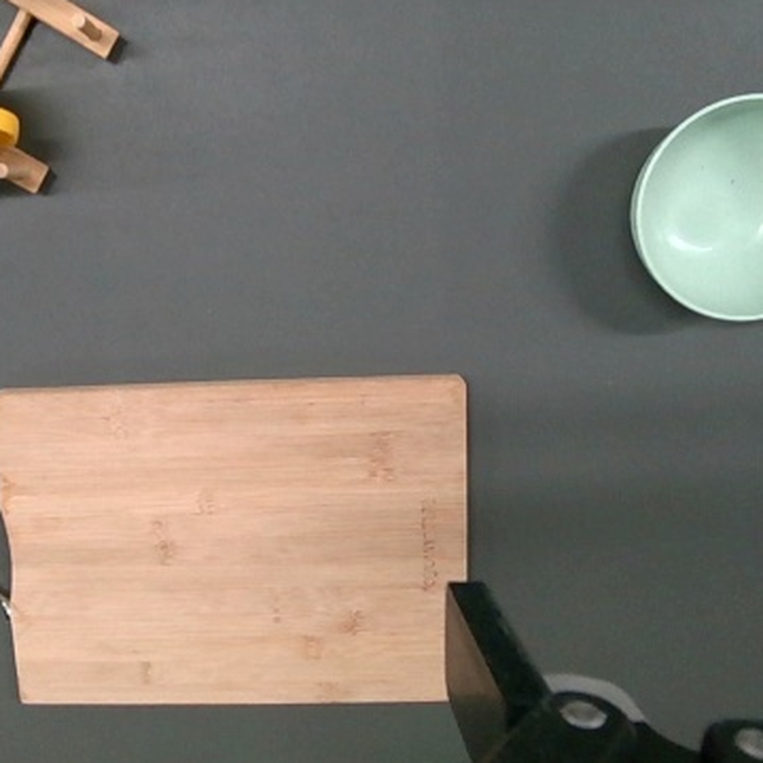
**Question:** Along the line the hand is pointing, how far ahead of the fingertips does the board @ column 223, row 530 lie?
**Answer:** 408mm.

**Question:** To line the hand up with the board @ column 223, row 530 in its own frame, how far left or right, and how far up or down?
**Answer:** 17mm left, 118mm down.

